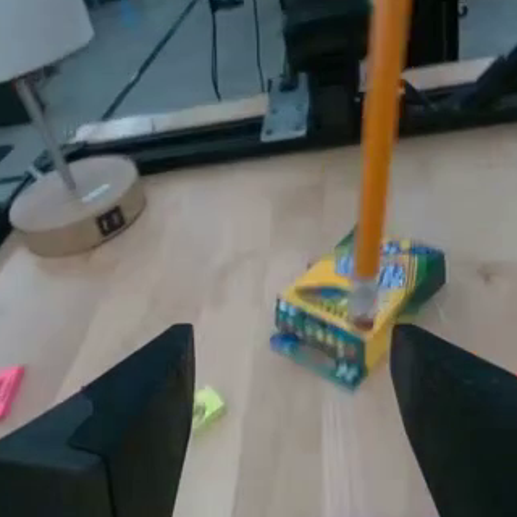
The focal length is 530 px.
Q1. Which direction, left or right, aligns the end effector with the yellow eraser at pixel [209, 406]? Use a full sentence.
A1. The yellow eraser at pixel [209, 406] lies to the gripper's left.

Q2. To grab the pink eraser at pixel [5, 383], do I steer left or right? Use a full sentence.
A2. Aligning the TCP with the pink eraser at pixel [5, 383] requires a shift to the left.

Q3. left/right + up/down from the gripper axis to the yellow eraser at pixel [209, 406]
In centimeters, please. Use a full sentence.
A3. The in-plane displacement from the gripper axis to the yellow eraser at pixel [209, 406] amounts to 3.5 centimeters to the left and 14.3 centimeters down.

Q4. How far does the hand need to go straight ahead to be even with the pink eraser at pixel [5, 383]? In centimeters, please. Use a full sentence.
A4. The approach depth from the fingertips to the pink eraser at pixel [5, 383] is about 23.0 centimeters.

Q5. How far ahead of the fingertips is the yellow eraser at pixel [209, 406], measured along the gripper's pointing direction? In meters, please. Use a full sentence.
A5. Along the tool axis, the yellow eraser at pixel [209, 406] sits beyond the tool tip by 0.179 meters.

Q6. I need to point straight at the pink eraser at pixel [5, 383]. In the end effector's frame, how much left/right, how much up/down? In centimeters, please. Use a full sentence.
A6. Aligning the claw with the pink eraser at pixel [5, 383] in the end effector's frame takes 18.8 centimeters to the left and 16.1 centimeters down.

